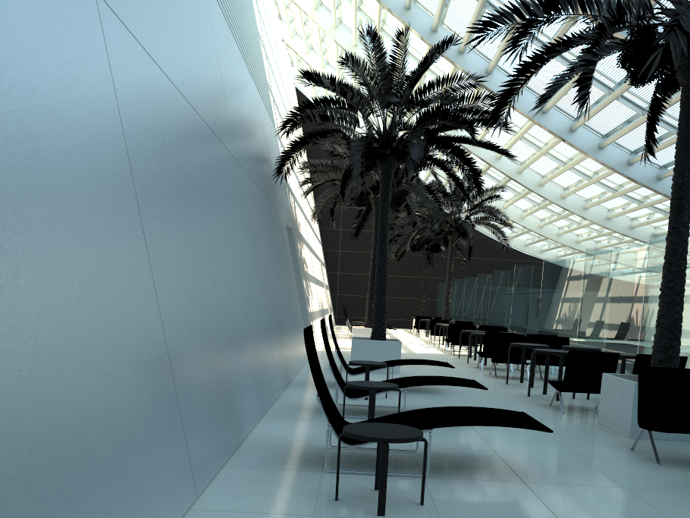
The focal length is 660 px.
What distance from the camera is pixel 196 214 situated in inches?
241

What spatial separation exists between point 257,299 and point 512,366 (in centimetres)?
804

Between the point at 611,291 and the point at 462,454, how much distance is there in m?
8.02

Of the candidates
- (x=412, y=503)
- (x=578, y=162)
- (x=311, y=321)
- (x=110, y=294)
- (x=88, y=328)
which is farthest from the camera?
(x=578, y=162)

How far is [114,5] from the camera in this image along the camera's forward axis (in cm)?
487

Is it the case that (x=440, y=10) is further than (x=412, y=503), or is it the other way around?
(x=440, y=10)

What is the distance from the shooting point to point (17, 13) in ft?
10.5

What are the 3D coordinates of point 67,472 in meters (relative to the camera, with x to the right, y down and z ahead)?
(-1.13, 0.86, 2.58)

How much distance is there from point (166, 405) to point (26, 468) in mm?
1758

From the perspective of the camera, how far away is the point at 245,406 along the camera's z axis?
656cm

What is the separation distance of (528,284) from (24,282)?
1734 centimetres

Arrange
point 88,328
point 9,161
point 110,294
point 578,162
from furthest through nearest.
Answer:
point 578,162 > point 110,294 > point 88,328 > point 9,161

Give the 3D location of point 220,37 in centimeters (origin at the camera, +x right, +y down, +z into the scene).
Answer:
(-178, -309, 1020)

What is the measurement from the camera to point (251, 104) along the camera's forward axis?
508 inches

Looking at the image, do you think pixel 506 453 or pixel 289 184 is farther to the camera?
pixel 289 184

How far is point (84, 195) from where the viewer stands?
3.49 metres

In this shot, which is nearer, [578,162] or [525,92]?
[525,92]

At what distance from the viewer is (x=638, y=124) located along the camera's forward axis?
17.2 meters

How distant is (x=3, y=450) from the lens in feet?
7.15

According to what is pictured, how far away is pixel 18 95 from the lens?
9.84 ft

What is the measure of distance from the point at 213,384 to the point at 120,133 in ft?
6.87

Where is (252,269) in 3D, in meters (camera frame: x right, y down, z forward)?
(-1.23, 0.15, 8.98)

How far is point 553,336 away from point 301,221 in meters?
9.99
